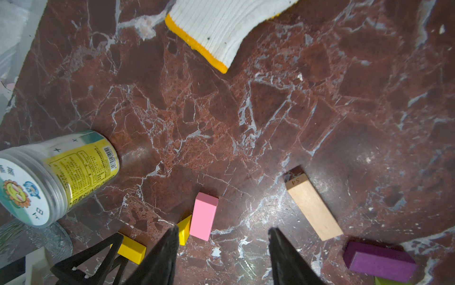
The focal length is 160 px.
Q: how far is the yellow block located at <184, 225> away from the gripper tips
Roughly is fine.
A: Measured from the fingertips, the yellow block located at <184, 225> is 6in away.
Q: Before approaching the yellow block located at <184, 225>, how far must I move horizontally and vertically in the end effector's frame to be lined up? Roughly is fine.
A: In the end effector's frame, pointing the fingers straight at the yellow block located at <184, 225> calls for a shift of 2in to the left and 4in down.
